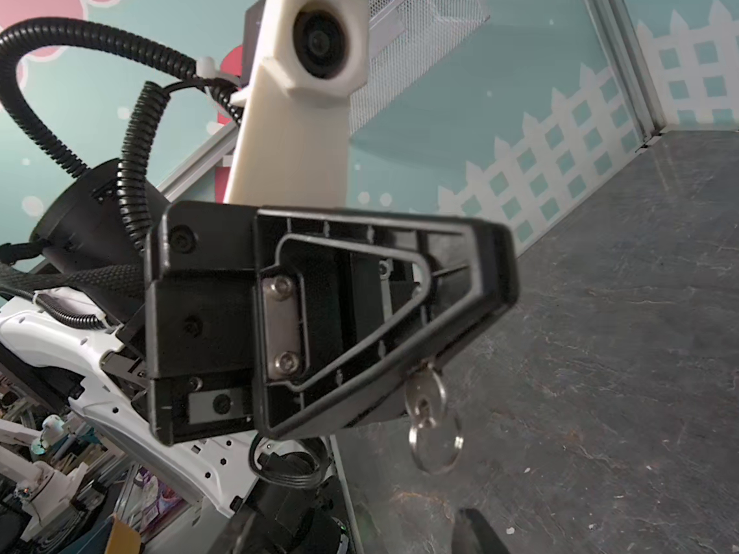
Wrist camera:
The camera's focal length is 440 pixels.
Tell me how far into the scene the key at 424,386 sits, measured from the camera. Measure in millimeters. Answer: That's 96 millimeters.
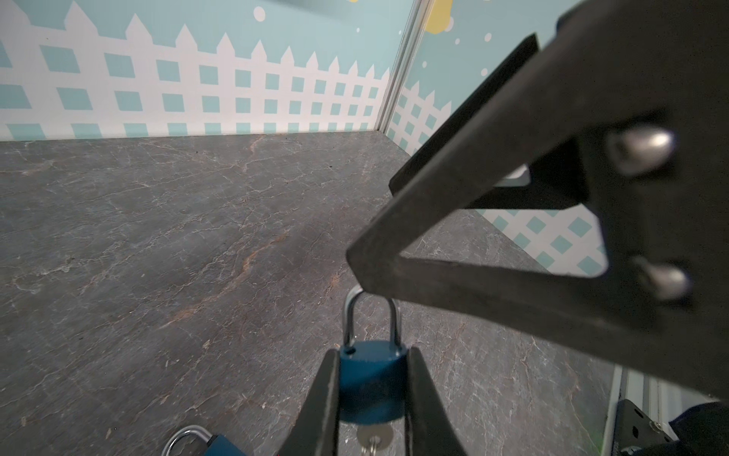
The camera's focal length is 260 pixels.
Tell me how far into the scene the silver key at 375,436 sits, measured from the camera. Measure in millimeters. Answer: That's 87 millimeters.
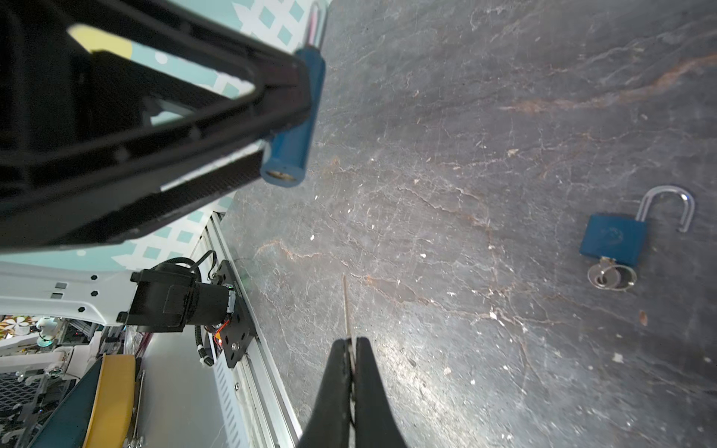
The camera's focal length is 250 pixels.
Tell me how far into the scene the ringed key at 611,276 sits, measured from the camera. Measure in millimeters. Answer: That's 153 millimeters.
